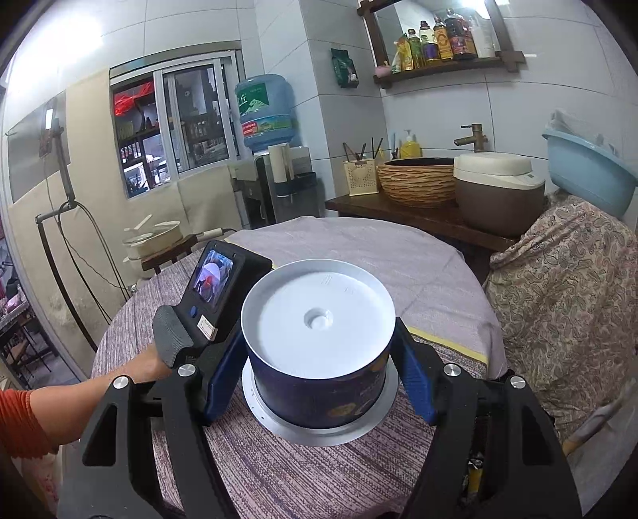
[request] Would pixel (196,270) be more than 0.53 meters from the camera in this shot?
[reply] No
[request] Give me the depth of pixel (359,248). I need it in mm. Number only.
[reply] 519
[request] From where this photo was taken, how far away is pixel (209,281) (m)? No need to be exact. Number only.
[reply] 0.20
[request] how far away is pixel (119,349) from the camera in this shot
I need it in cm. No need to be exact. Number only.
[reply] 32
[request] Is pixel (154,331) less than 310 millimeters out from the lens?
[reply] Yes
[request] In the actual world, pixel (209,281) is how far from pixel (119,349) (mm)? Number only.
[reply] 338
